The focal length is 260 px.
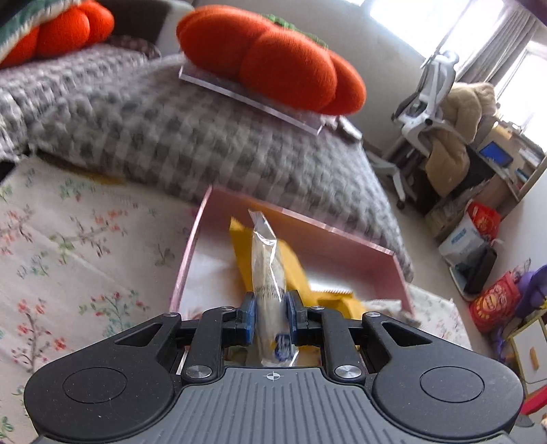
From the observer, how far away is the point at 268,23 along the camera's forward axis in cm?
28.5

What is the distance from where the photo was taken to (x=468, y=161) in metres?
1.29

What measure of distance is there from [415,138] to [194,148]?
1.50 metres

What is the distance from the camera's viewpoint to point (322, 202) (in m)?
0.30

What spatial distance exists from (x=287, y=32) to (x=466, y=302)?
5.493 feet

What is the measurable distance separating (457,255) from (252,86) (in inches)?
65.20

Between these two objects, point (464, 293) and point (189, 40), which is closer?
point (189, 40)

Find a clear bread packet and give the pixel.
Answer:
(268, 273)

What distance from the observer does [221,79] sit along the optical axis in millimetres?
319

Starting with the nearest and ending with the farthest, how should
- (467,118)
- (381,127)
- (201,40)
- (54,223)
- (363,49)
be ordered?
(54,223), (201,40), (467,118), (363,49), (381,127)

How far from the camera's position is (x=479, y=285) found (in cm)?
120.9

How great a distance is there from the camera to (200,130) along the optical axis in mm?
255

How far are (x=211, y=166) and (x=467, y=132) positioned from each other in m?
1.73

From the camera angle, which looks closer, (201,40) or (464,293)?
(201,40)

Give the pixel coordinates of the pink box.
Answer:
[342, 247]

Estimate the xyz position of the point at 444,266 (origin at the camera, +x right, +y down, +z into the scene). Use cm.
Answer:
(110.0, 19.8, 137.6)

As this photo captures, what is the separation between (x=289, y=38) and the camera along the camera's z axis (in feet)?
0.89

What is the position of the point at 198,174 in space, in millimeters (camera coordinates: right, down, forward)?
(-80, -65, 259)

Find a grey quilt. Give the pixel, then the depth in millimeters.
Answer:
(170,136), 241 millimeters

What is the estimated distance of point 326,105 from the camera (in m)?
0.34
